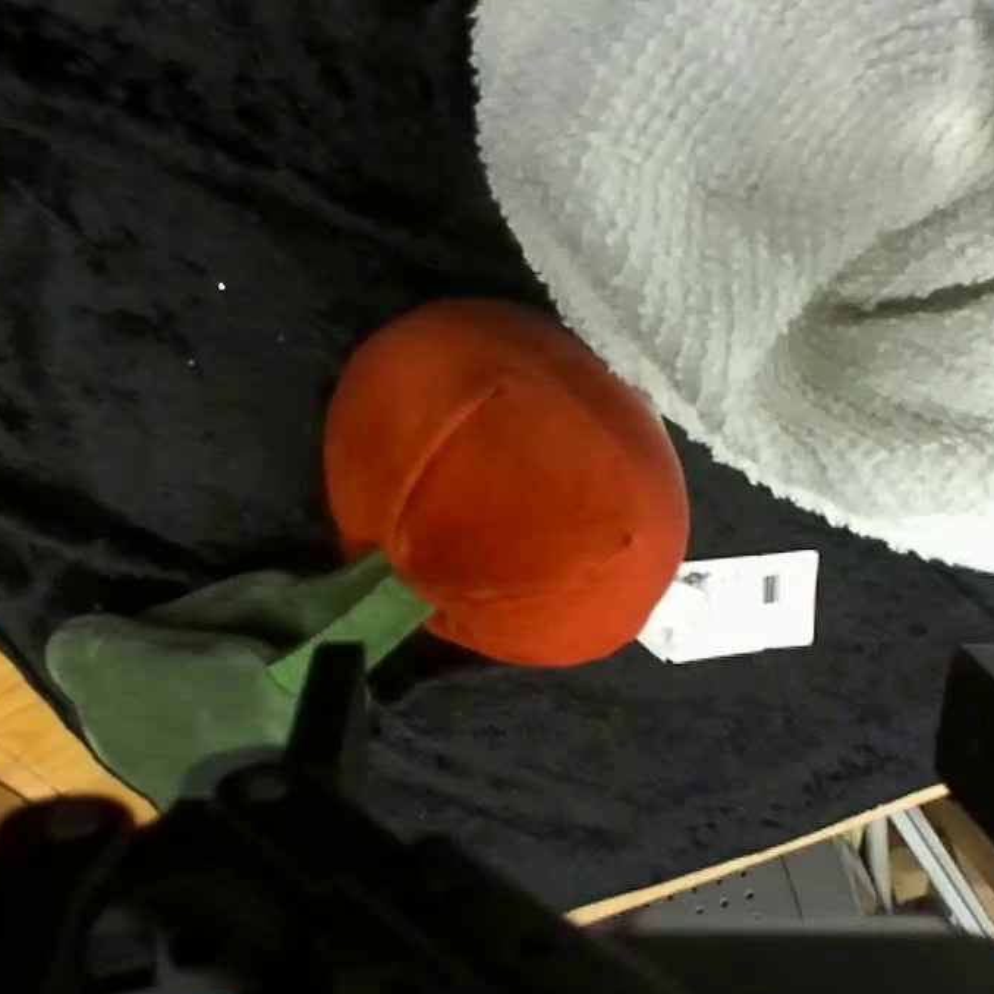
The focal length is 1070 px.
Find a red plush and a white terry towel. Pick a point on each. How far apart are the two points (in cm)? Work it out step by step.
Red plush: at (505, 478), depth: about 20.6 cm
White terry towel: at (961, 239), depth: about 19.5 cm
Offset across the image: about 9.3 cm
Depth offset = 20.6 - 19.5 = 1.1 cm
Distance = sqrt(offset across the image^2 + depth offset^2) = sqrt(9.3^2 + 1.1^2) = 9.4 cm
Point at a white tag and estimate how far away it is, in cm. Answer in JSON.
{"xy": [733, 610], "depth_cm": 29.9}
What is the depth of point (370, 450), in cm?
21.9
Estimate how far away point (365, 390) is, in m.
0.22
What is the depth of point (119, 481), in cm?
27.5
